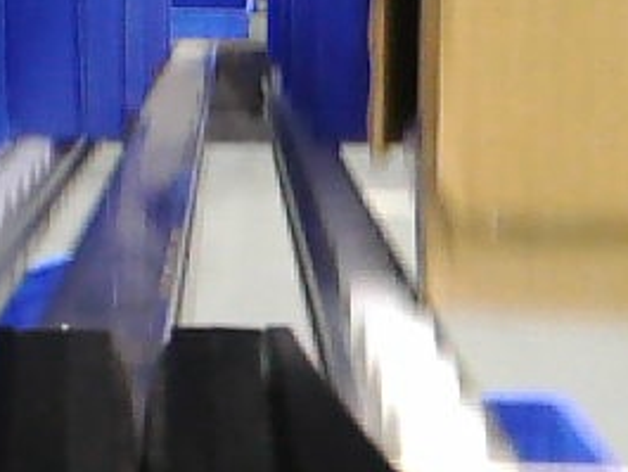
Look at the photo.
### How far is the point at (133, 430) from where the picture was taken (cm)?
~9.9cm

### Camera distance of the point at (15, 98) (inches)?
~27.1in

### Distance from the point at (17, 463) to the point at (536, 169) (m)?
~0.309m

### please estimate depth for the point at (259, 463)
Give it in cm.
~9.7cm

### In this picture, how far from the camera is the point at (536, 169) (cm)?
~38.4cm

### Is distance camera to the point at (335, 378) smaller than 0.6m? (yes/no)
yes

